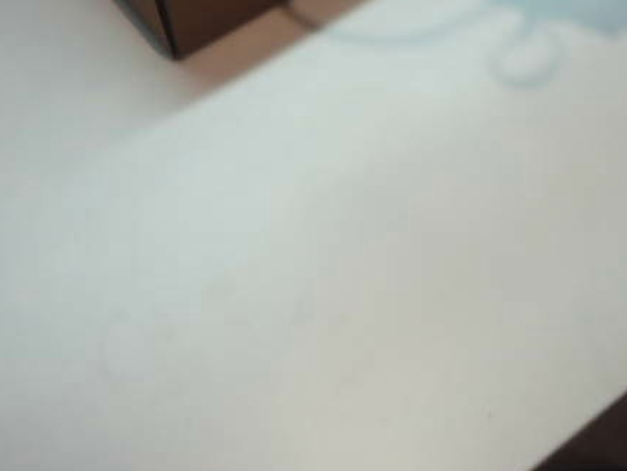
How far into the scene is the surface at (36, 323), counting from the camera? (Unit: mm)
330 mm

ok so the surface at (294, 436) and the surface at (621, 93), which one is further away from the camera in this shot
The surface at (621, 93)

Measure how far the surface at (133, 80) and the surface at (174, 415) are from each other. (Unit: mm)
190 mm

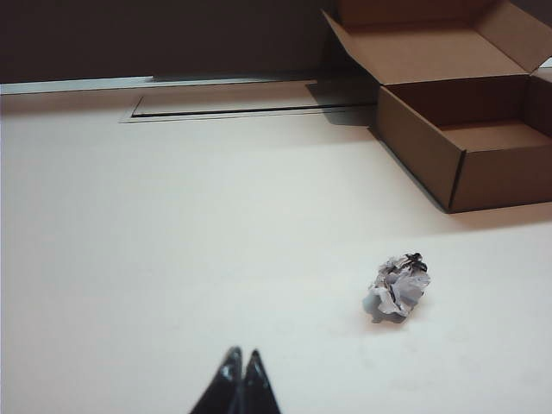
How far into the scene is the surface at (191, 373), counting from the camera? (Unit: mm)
237 mm

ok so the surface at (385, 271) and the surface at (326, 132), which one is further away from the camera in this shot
The surface at (326, 132)

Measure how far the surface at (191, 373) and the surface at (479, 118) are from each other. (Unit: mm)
480 mm

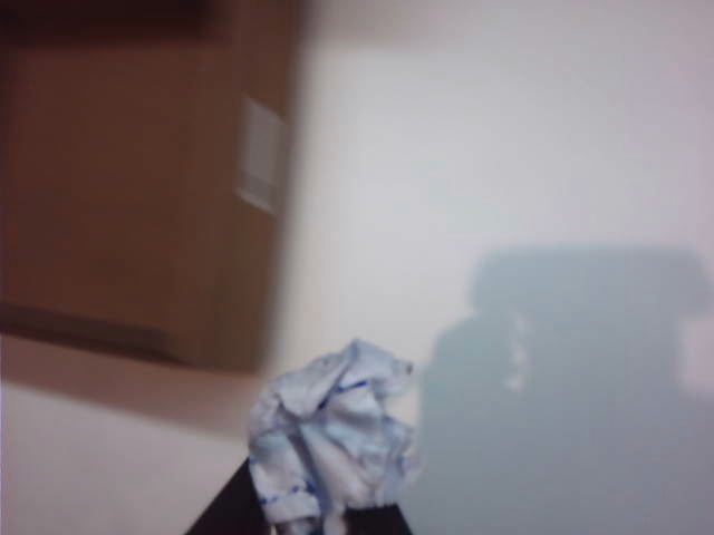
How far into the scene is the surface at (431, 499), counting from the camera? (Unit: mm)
206 mm

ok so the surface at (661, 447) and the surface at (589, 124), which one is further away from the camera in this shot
The surface at (589, 124)

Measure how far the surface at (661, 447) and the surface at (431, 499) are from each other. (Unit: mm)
89 mm

